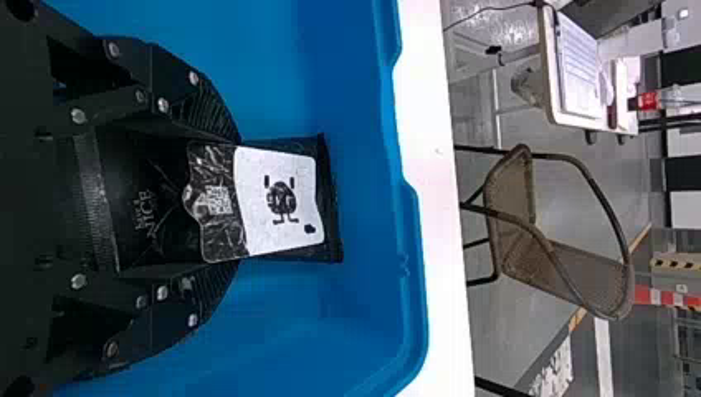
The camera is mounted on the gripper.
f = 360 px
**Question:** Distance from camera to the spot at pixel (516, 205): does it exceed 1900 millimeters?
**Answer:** No.

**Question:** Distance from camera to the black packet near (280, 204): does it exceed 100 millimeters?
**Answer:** Yes.

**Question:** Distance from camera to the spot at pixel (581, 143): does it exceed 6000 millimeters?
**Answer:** No.

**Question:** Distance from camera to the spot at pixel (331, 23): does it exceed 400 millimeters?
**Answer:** No.

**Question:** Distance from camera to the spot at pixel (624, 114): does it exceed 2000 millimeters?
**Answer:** No.

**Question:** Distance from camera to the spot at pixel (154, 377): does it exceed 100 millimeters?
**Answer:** Yes.

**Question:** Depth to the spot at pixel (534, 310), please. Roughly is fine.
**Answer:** Approximately 2667 millimeters.

